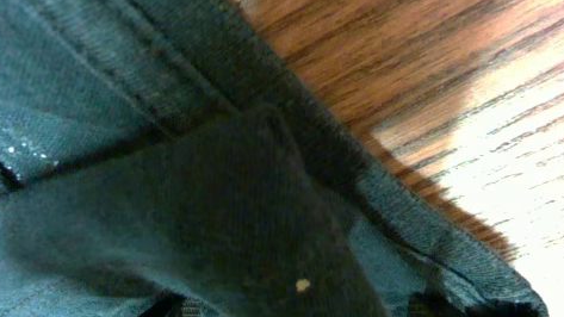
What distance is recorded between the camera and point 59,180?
7.2cm

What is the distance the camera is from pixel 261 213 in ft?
0.221

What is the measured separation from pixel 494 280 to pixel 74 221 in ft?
0.286

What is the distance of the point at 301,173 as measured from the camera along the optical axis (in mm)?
66

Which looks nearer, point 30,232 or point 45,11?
point 45,11

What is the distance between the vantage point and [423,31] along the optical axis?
0.186 feet

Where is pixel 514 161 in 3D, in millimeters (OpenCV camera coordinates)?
(44, 1, 70)

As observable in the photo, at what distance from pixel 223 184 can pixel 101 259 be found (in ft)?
0.110

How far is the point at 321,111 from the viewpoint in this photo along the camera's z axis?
6.3 centimetres

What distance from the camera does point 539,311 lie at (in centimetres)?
8.8

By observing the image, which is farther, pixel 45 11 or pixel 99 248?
pixel 99 248

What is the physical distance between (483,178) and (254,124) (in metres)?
0.046

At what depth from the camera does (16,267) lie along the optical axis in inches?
3.21

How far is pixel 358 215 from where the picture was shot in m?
0.074

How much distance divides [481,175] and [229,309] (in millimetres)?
56

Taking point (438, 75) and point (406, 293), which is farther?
point (406, 293)

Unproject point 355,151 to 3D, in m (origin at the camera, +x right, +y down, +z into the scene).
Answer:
(0.013, -0.001, 0.067)

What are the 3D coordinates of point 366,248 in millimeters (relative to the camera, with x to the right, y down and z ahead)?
(17, 18, 78)

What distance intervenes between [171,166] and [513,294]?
0.080 metres

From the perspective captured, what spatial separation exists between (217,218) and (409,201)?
0.117 feet

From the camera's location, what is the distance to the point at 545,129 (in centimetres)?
6.5
